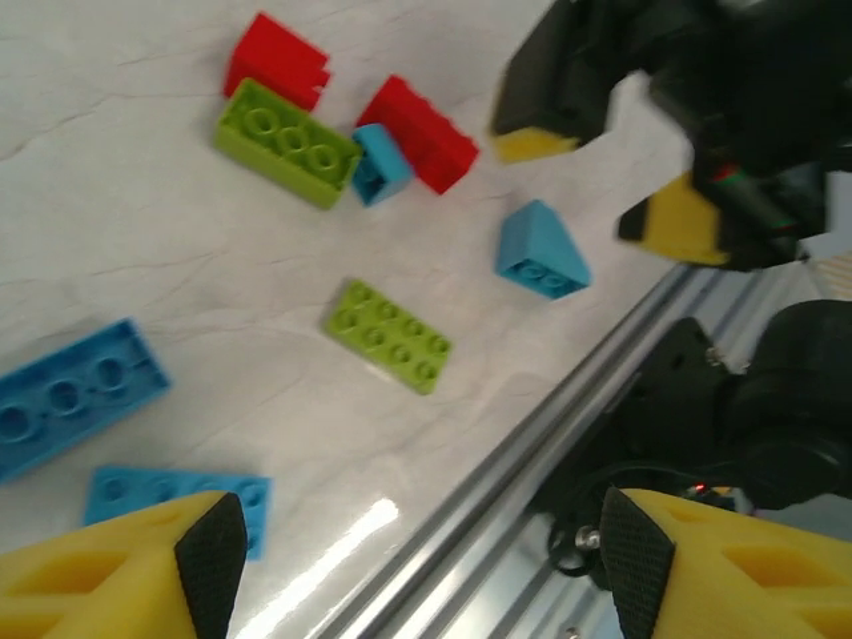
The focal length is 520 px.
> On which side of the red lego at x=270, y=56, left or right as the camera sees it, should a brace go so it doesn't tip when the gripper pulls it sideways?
right
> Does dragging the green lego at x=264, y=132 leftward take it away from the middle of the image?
yes
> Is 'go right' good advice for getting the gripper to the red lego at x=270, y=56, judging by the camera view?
no
